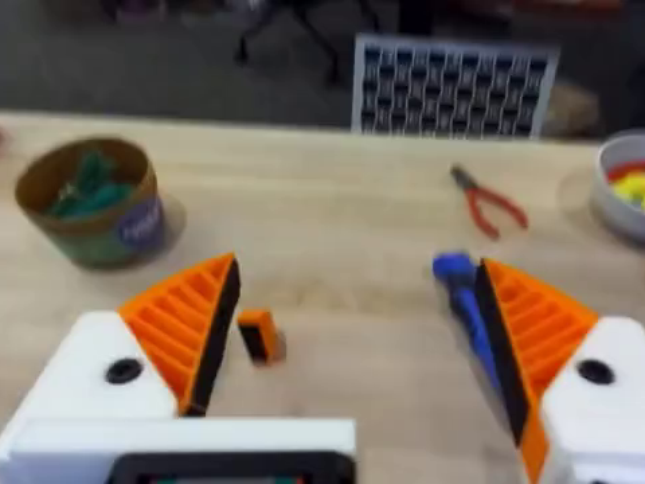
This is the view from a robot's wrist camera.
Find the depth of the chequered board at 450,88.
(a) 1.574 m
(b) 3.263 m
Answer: (a)
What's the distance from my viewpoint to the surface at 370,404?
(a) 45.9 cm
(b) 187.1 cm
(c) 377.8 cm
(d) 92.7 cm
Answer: (a)
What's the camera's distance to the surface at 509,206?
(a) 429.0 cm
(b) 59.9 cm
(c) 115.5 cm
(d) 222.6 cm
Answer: (b)
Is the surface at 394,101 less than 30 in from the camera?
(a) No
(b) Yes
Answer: (a)
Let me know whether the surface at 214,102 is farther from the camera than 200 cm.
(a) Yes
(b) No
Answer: (a)
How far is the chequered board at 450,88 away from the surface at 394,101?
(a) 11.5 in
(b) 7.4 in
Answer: (b)
